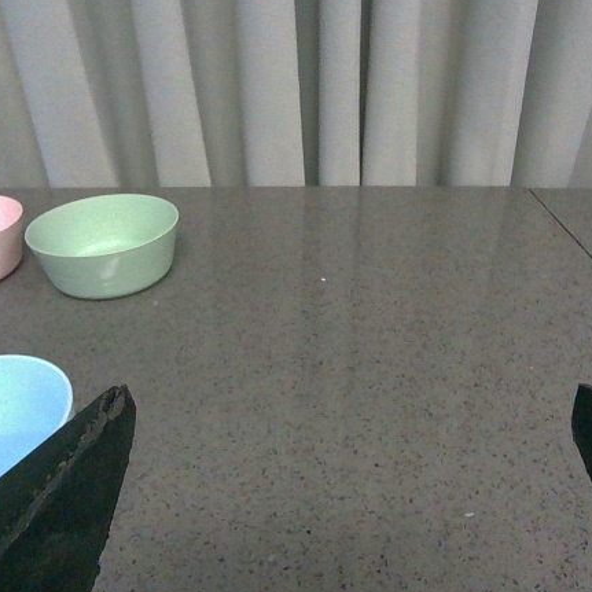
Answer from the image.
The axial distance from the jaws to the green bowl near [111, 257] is 26.8 centimetres.
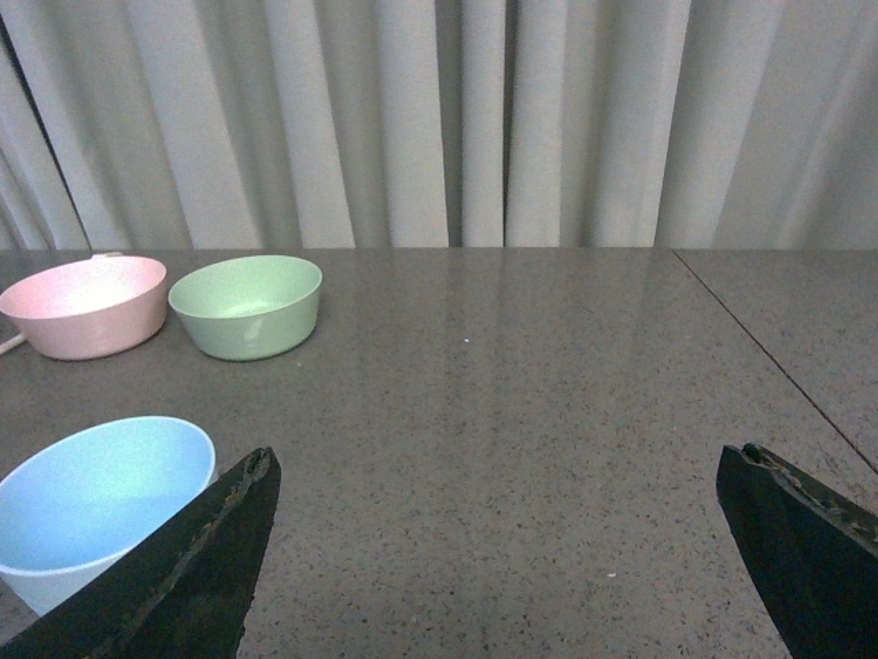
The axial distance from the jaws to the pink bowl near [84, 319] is 27.6 centimetres.
